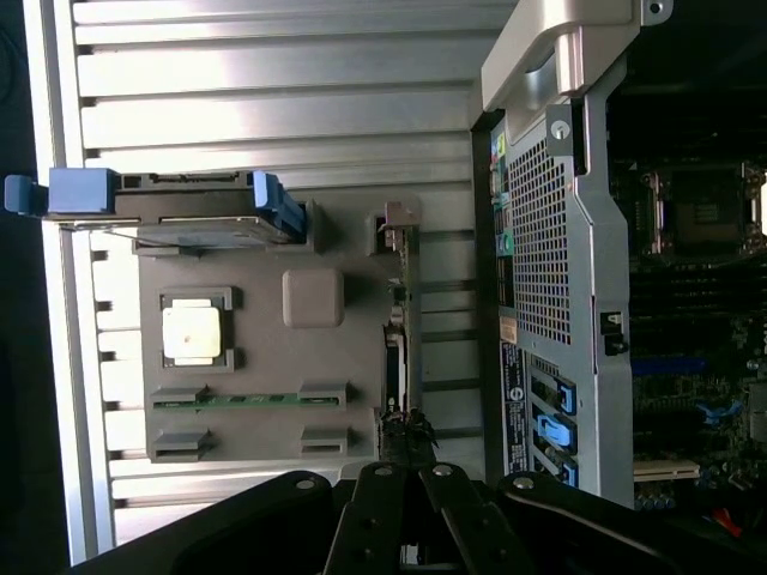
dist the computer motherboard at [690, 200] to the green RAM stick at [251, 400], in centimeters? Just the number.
37.0

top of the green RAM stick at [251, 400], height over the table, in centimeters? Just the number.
3.2

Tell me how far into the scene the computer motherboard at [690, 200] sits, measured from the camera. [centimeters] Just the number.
36.0

